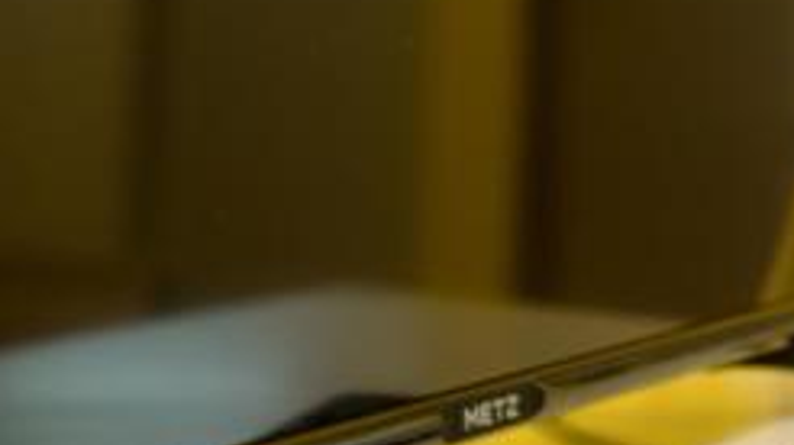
Compare the metz logo text with the spot at (140,149): which one is closer to the camera?
Answer:
The spot at (140,149) is nearer the lens.
Judging from the image, how far is the spot at (488,43) from the metz logo text seen at (492,411)?
Answer:
10.8 cm
If I drew a straight line from the spot at (311,398) to the spot at (279,185), how long would it be?
Answer:
Approximately 6.0 cm.
For this image, is the spot at (488,43) less than 50 cm away from the camera? True or false?
Answer:
false
I want to know how far the spot at (279,185) is from the camera.
Answer:
Roughly 83.3 cm.
Give me the range from the camera to the spot at (311,398).
Answer:
I'd say 84.5 cm.
